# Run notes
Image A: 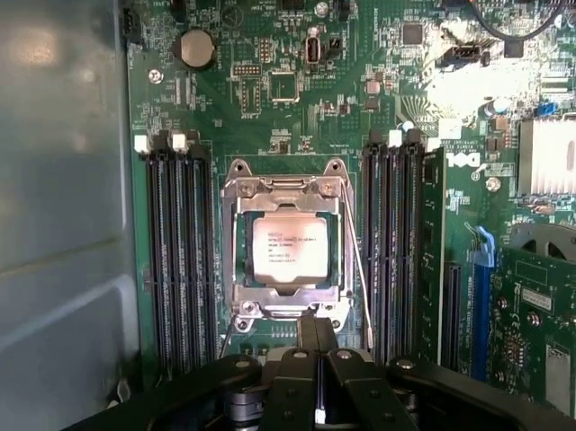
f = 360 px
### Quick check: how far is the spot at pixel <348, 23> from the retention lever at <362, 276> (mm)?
147 mm

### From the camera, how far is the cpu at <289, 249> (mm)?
203 mm

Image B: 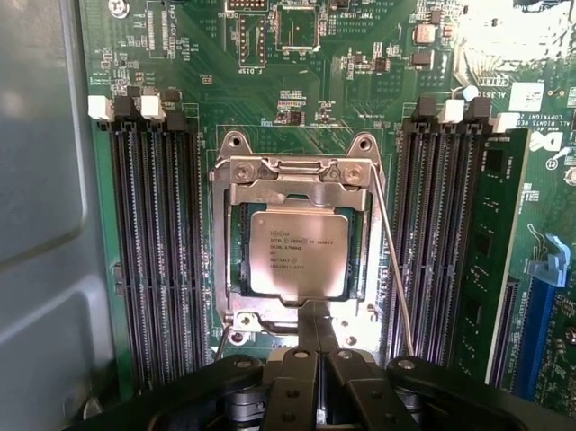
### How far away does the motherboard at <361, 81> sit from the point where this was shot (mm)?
147 mm

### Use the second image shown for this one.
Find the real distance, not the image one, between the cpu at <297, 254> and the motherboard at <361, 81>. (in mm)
79 mm

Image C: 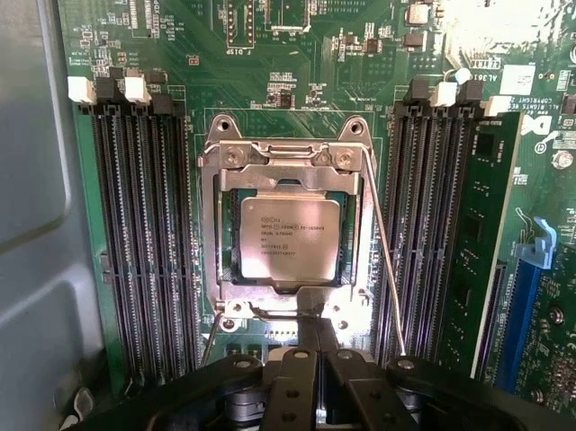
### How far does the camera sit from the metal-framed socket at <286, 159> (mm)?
147 mm

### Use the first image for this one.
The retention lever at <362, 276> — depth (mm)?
210 mm

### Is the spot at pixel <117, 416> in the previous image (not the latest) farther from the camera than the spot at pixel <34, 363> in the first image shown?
no

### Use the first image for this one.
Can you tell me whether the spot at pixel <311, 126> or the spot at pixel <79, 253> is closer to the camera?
the spot at pixel <79, 253>

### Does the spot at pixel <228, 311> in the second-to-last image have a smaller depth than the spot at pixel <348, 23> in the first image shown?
yes

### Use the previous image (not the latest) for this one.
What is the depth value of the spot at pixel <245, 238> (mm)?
162 mm

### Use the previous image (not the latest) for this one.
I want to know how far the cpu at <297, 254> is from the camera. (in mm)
158 mm

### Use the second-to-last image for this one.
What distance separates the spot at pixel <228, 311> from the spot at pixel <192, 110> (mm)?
95 mm

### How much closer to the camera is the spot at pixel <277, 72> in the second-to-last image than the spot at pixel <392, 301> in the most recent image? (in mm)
24 mm

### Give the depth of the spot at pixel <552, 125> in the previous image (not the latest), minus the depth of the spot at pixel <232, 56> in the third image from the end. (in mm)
-51 mm

